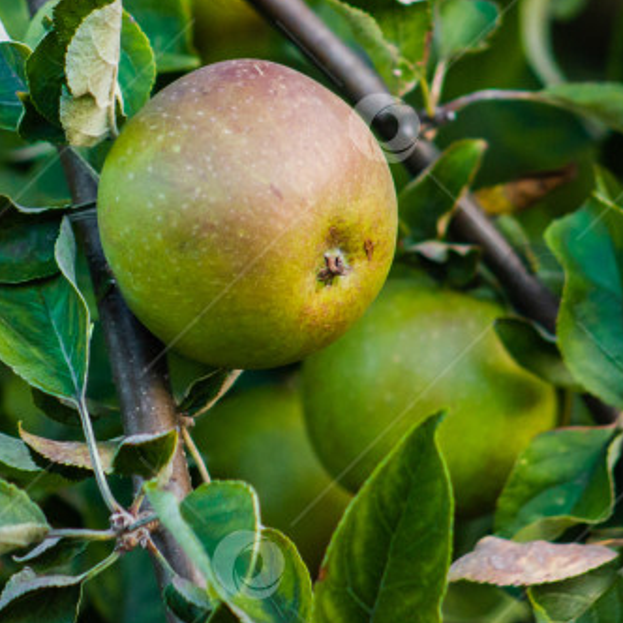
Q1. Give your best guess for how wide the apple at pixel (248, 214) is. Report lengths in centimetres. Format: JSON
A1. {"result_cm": 7.1}

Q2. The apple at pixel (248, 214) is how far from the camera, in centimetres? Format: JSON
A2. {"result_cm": 49.5}

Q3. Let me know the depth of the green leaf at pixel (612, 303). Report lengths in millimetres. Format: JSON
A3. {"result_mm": 562}

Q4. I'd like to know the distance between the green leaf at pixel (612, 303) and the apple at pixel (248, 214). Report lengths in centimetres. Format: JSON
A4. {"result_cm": 12.3}

